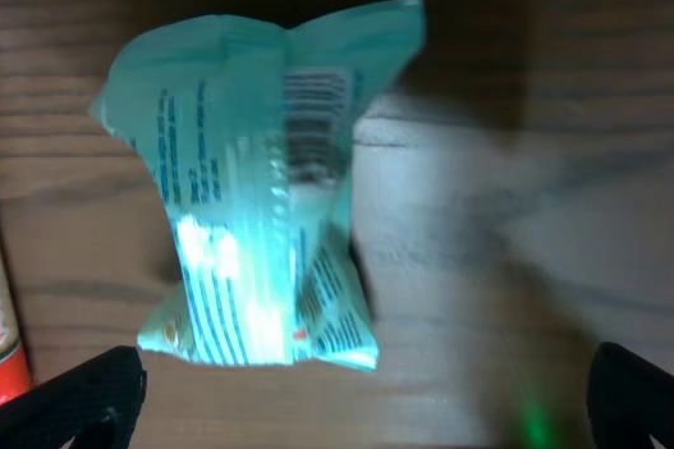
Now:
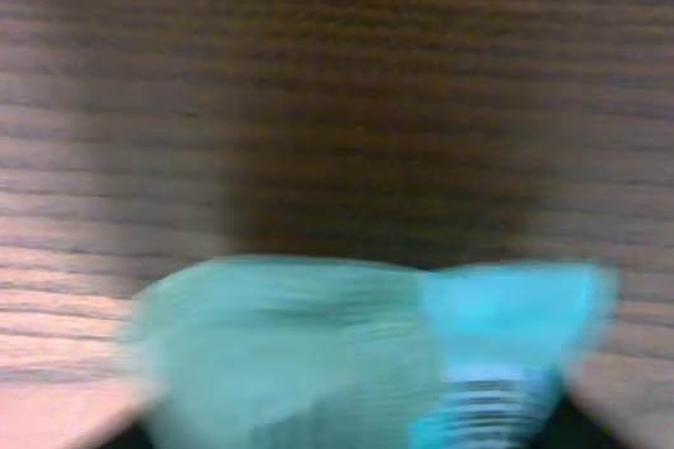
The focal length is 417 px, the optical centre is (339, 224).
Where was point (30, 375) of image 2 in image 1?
[68, 194]
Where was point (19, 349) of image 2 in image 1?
[58, 170]
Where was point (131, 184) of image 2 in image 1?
[107, 10]
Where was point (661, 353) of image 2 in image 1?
[554, 126]
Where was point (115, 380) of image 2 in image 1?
[126, 193]
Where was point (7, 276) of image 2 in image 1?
[40, 104]
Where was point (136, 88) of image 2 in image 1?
out of view
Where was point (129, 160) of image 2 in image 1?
out of view
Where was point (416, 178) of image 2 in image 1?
out of view
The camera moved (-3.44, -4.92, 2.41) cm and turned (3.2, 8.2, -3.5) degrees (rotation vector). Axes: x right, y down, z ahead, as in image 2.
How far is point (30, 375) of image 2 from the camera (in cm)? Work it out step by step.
Same point in image 1: (68, 194)
Lens distortion: small
With the camera's turn undone = (68, 194) rotated by (-3.2, -8.2, 3.5) degrees = (-23, 195)
Shift in y = 195 - 375 = -180 px
Pixels from centre = 195 - 224 = -29 px
Depth = (focal length · move down - pixels from centre · move ahead) / shift = (417 · (-4.92) - (-29) · 2.41) / (-180) = (-2051.64 - (-69.89)) / (-180) = -1981.75 / (-180) = 11.0 cm
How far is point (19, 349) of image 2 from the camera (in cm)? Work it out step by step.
Same point in image 1: (58, 170)
Lens distortion: small
With the camera's turn undone = (58, 170) rotated by (-3.2, -8.2, 3.5) degrees = (-32, 168)
Shift in y = 168 - 349 = -181 px
Pixels from centre = 168 - 224 = -56 px
Depth = (focal length · move down - pixels from centre · move ahead) / shift = (417 · (-4.92) - (-56) · 2.41) / (-181) = (-2051.64 - (-134.96)) / (-181) = -1916.68 / (-181) = 10.6 cm
